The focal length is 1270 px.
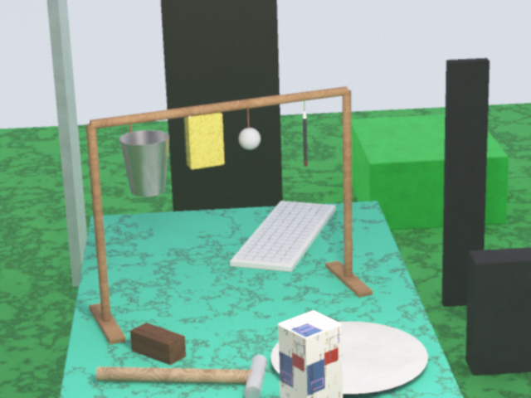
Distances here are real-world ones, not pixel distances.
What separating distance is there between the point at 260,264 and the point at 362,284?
227mm

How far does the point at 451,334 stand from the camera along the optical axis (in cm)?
423.7

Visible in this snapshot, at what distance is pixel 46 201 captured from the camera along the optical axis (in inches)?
219.97

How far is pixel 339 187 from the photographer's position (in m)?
5.63

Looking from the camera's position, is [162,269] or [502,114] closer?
[162,269]

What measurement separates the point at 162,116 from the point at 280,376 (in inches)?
22.38

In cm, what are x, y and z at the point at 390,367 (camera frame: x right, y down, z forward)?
(21.1, 28.5, 214.7)

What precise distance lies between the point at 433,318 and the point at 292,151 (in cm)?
195.0

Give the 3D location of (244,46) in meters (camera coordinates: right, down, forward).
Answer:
(-0.067, -0.484, 4.045)

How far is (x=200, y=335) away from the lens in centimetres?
229.4

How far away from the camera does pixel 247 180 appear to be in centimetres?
420.0

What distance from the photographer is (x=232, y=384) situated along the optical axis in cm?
210.9

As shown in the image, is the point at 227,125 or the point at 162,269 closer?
the point at 162,269

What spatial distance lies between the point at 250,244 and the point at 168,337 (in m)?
0.49

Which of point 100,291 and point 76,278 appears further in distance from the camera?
point 76,278

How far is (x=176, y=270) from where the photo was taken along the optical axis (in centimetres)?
257.5

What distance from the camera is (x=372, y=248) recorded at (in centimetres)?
265.3
